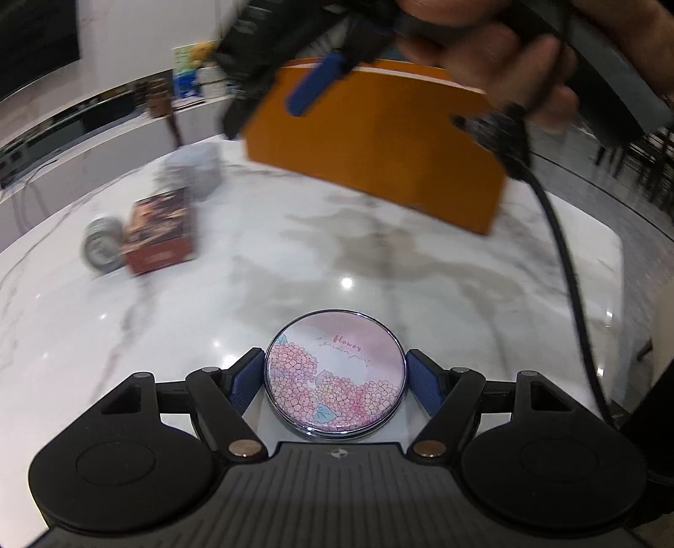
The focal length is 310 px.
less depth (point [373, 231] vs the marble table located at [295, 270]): The marble table located at [295, 270].
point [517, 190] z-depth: 32.4 centimeters.
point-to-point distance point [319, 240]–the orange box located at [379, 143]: 10.0 centimeters.
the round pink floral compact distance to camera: 12.8 centimeters.
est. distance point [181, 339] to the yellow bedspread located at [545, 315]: No yellow bedspread visible.
